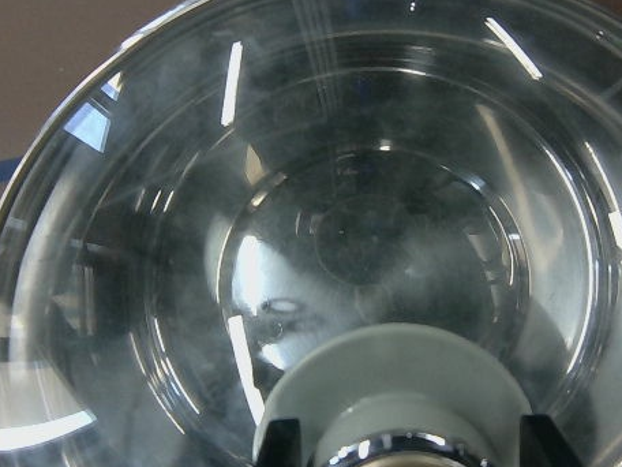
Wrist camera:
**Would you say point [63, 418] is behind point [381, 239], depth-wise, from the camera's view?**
no

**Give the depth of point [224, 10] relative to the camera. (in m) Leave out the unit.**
0.17

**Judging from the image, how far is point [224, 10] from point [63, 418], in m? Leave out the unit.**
0.14

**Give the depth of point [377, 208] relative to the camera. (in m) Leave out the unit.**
0.25

